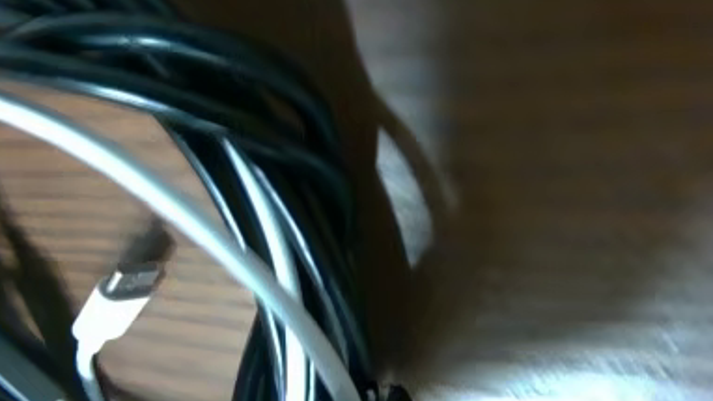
nearest pick (the surface at column 445, row 8, the surface at column 56, row 321) = the surface at column 445, row 8
nearest pick (the surface at column 124, row 347, the surface at column 684, row 105) = the surface at column 684, row 105
nearest pick (the surface at column 68, row 312, the surface at column 661, row 40) = the surface at column 661, row 40
